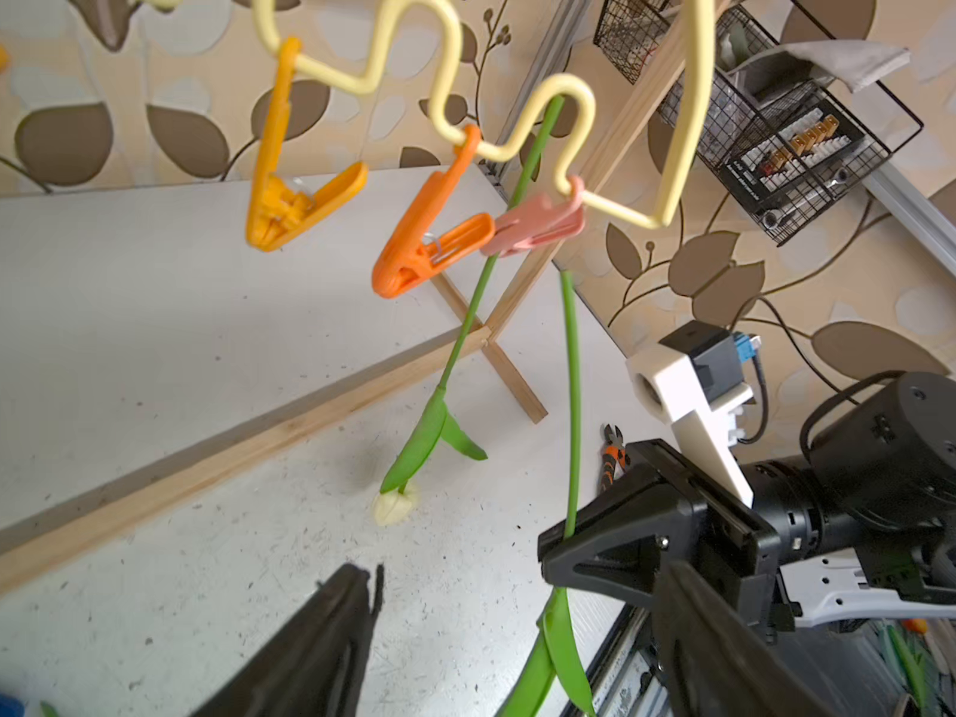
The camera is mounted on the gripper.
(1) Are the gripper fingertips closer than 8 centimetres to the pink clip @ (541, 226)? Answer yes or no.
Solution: No.
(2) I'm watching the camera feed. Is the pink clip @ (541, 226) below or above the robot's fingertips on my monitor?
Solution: Above.
